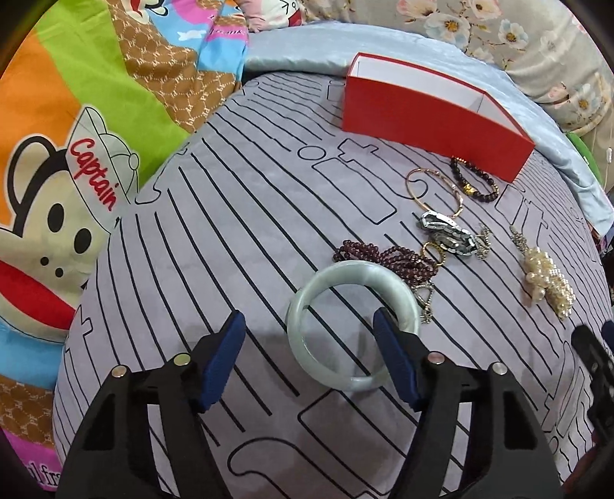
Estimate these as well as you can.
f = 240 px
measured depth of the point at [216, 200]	174 millimeters.
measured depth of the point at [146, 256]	147 millimeters.
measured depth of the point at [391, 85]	172 millimeters.
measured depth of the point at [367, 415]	102 millimeters.
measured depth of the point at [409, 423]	96 millimeters.
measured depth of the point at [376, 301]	138 millimeters.
